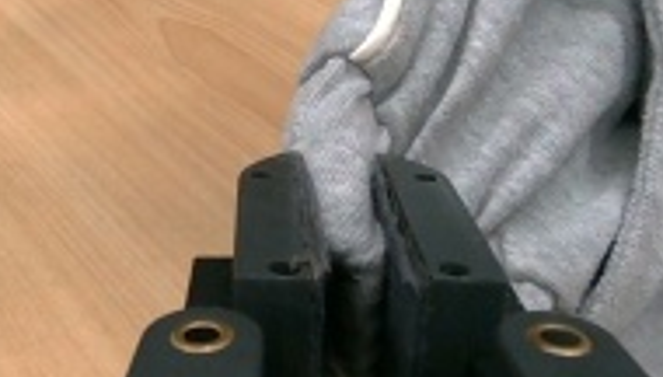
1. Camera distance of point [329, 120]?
Its depth is about 4.7 inches.
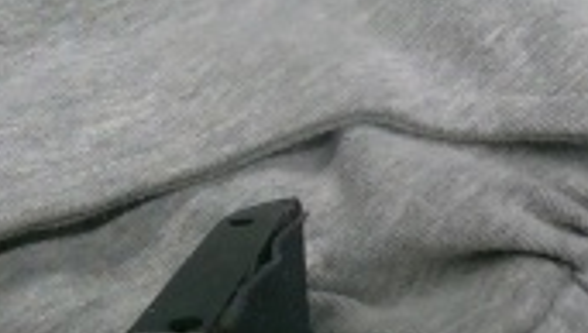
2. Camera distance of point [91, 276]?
Its depth is about 4.7 inches.
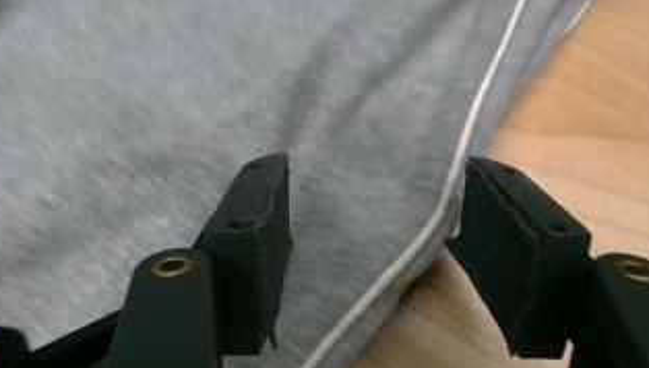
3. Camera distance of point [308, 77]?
Its depth is about 5.1 inches.
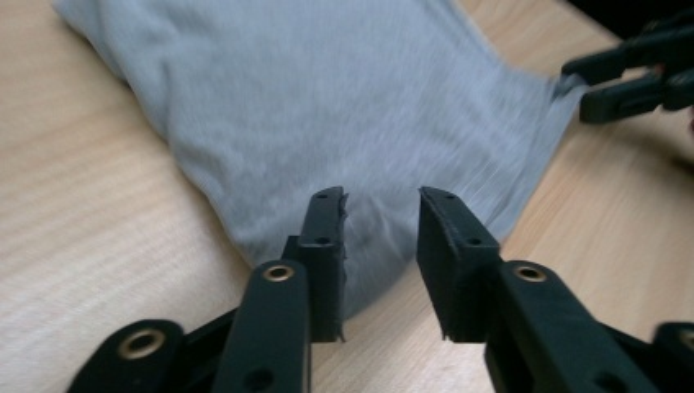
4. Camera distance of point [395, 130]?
Its depth is about 7.7 inches.
